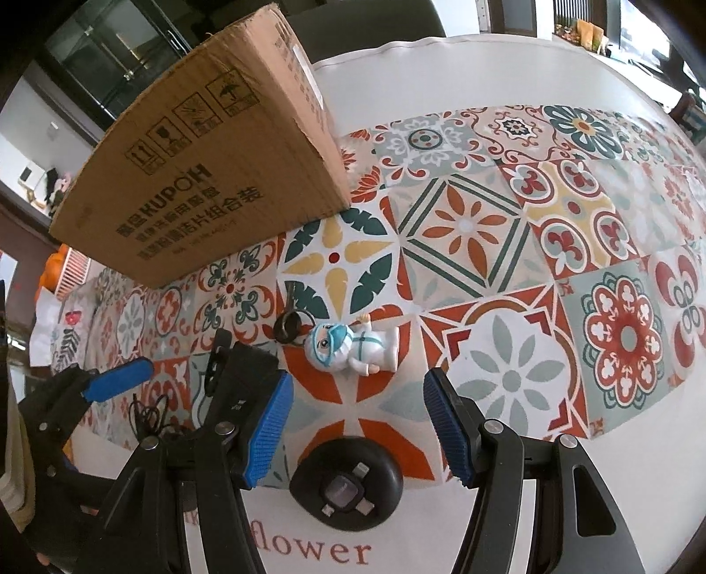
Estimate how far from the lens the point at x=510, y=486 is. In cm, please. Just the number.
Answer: 4.9
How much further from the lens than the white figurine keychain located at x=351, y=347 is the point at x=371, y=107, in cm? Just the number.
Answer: 10.4
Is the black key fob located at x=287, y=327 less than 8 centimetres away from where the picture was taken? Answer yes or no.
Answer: no
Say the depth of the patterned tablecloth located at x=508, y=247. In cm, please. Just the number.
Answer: 15.1
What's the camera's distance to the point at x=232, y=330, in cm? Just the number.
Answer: 19.2
